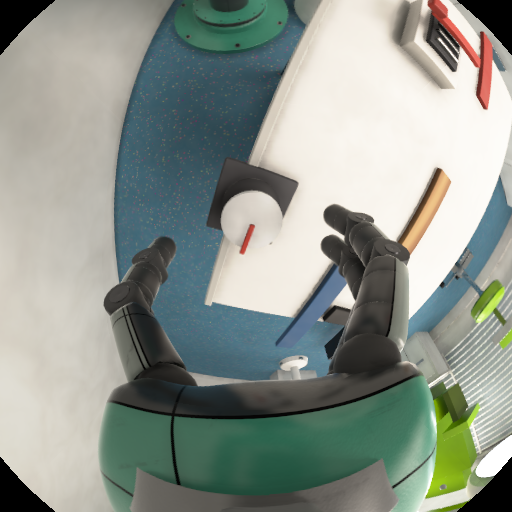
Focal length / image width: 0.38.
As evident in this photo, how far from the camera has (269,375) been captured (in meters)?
2.32

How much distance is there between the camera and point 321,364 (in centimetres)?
224.1

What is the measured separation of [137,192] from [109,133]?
380 mm

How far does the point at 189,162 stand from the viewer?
0.86 metres

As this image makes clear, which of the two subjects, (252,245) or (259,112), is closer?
(252,245)

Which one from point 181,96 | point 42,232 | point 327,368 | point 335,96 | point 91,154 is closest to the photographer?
point 335,96

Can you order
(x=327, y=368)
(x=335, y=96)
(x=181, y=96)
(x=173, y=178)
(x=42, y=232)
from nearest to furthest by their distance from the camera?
(x=335, y=96), (x=42, y=232), (x=181, y=96), (x=173, y=178), (x=327, y=368)

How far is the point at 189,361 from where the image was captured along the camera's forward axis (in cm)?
200.7

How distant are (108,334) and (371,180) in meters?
1.75

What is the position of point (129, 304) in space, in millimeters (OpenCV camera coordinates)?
(-53, 20, 69)

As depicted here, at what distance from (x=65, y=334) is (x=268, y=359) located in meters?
1.96

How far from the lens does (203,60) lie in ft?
1.85

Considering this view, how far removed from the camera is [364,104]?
0.13 meters

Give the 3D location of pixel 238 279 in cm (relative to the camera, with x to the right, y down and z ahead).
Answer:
(-2.2, 2.9, 23.9)

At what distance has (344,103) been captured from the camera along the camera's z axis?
0.425ft

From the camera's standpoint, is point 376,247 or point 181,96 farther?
point 181,96

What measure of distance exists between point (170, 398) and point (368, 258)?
0.289 feet

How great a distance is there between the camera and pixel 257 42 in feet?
1.63

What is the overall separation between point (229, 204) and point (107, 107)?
3.159 ft

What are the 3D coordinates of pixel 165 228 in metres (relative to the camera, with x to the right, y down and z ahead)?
(-0.531, -0.161, 1.059)

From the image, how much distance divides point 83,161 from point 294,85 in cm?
90.2

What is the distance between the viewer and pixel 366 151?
156mm

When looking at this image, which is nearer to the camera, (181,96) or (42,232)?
(42,232)
